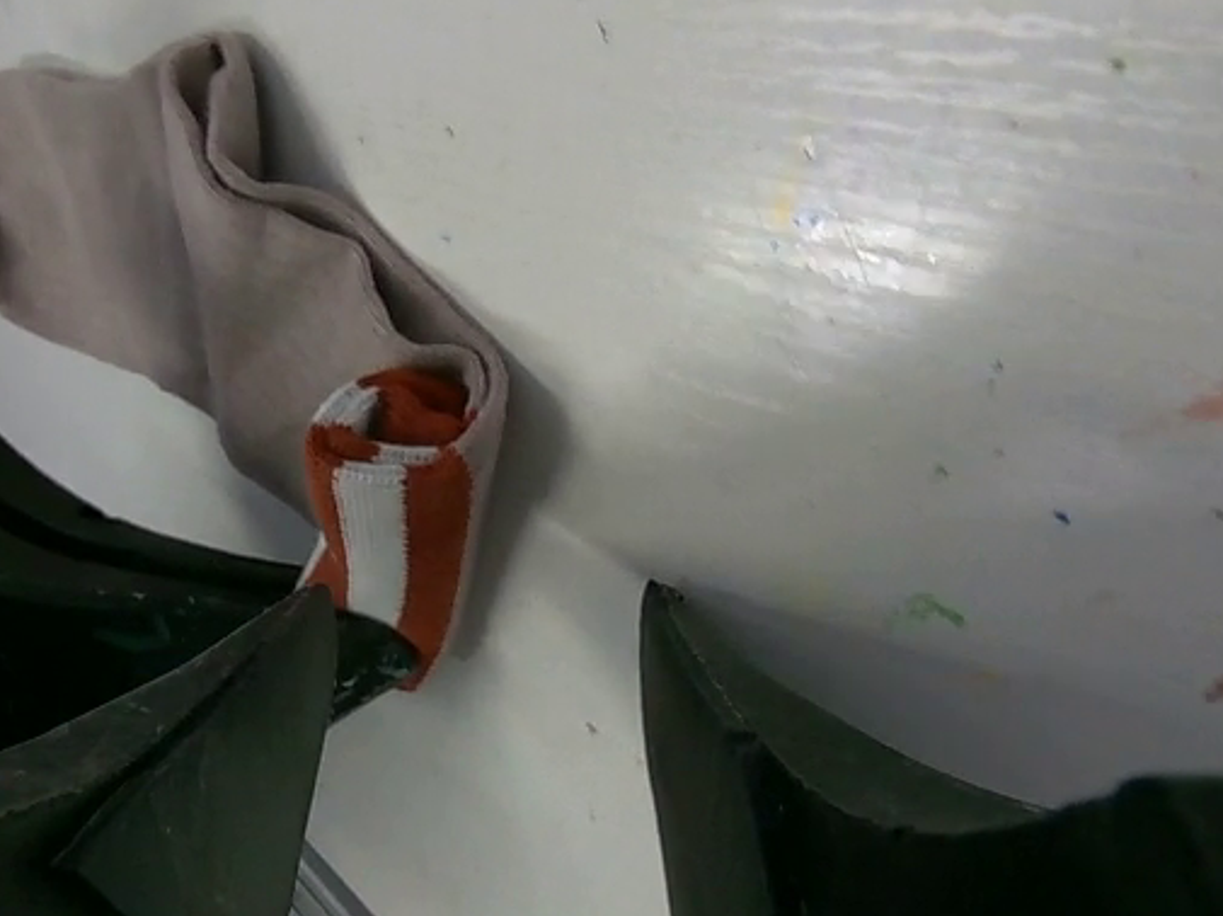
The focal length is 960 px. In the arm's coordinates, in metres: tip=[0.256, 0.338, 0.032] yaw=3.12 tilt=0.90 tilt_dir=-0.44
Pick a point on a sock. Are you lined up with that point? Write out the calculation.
Sock: at (107, 209)
Spot straight below the gripper: (582, 561)
Offset right in the picture ≈ -0.127 m
Offset up in the picture ≈ 0.038 m
Picture right, in the arm's axes = (cos(yaw), sin(yaw)) = (cos(3.12), sin(3.12)) = (-1.000, 0.022)
Picture up, in the arm's axes = (-sin(yaw), cos(yaw)) = (-0.022, -1.000)
Move = offset right * picture right + offset up * picture up = -0.127 * (-1.000, 0.022) + 0.038 * (-0.022, -1.000) = (0.126, -0.041) m
Target = tip + move = (0.256, 0.338) + (0.126, -0.041) = (0.382, 0.297) m
Distance to move = sqrt(0.126^2 + (-0.041)^2) = 0.133 m
Lined up (within 0.02 m)? 0.133 >= 0.02, so no
